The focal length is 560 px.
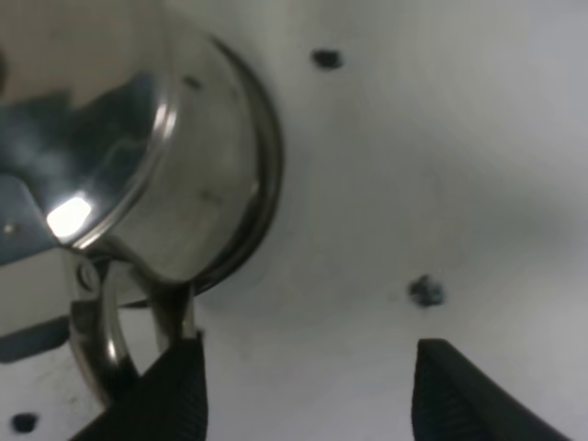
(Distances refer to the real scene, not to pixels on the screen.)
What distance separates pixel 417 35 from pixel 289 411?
0.14 meters

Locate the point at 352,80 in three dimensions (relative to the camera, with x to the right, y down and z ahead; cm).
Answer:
(1.8, -5.0, 19.6)

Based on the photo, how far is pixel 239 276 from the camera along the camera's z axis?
194 mm

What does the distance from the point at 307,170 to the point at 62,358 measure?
0.11 metres

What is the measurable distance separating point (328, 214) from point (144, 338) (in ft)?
0.26

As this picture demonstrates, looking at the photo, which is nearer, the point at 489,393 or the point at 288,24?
the point at 489,393

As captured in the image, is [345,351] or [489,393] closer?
[489,393]

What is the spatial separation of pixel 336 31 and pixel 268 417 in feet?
0.45

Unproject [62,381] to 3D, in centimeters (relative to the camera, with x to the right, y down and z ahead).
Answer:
(-8.4, 5.6, 20.0)

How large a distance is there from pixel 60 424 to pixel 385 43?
176 mm

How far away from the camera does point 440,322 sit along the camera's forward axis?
0.607ft

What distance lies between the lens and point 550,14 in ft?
0.62

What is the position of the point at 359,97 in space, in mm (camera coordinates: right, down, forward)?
(21, -44, 195)

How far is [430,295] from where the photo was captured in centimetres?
18.6

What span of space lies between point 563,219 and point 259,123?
0.11 meters

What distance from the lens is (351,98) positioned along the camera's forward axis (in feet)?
0.64

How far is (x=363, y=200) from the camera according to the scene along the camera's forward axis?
0.626ft

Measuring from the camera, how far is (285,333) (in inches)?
7.57

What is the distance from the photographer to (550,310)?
18.3 cm

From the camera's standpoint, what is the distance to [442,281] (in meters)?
0.19

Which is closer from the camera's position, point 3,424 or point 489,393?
point 489,393
